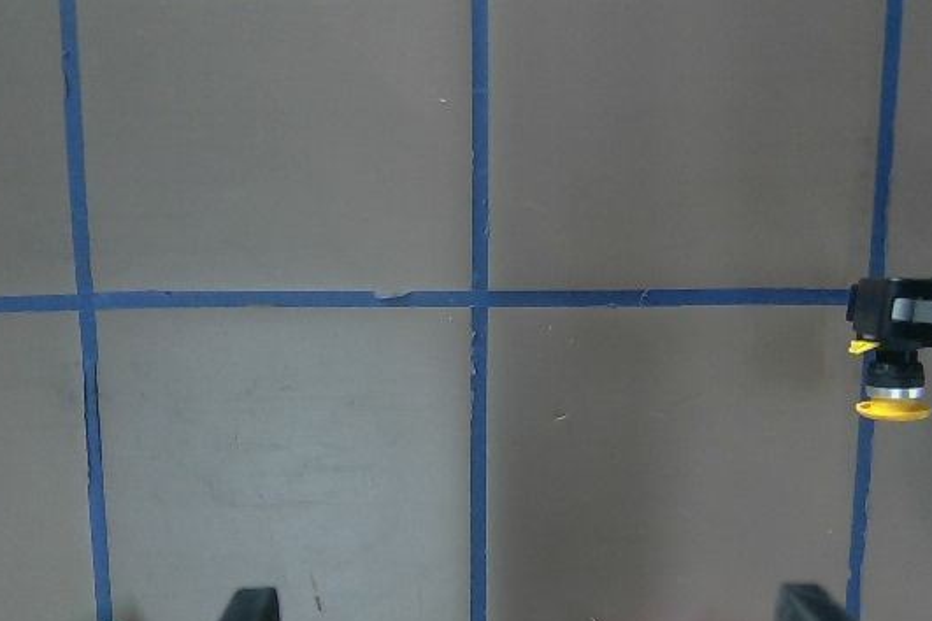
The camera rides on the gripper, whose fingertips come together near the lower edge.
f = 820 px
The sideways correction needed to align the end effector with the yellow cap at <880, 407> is 20 centimeters to the right.
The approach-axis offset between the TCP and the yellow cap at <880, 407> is 28 centimeters.
